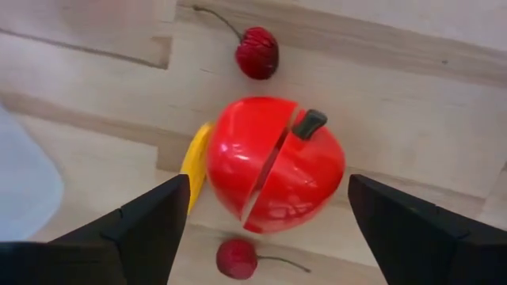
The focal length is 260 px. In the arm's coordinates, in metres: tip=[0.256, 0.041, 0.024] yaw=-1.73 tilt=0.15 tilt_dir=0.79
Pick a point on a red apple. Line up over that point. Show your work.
Red apple: at (272, 161)
Where the gripper would land: (277, 185)
Error right in the picture ≈ -0.002 m
Error up in the picture ≈ 0.014 m
Picture right, in the arm's axes = (cos(yaw), sin(yaw)) = (cos(-1.73), sin(-1.73)) = (-0.159, -0.987)
Picture up, in the arm's axes = (-sin(yaw), cos(yaw)) = (0.987, -0.159)
Move = error right · picture right + error up · picture up = -0.002 · (-0.159, -0.987) + 0.014 · (0.987, -0.159) = (0.014, 0.000) m
New position = tip + move = (0.256, 0.041) + (0.014, 0.000) = (0.270, 0.041) m
Distance to move = √(0.014² + 0.000²) = 0.014 m
Lined up before moving (within 0.02 m)? 0.014 < 0.02, so yes
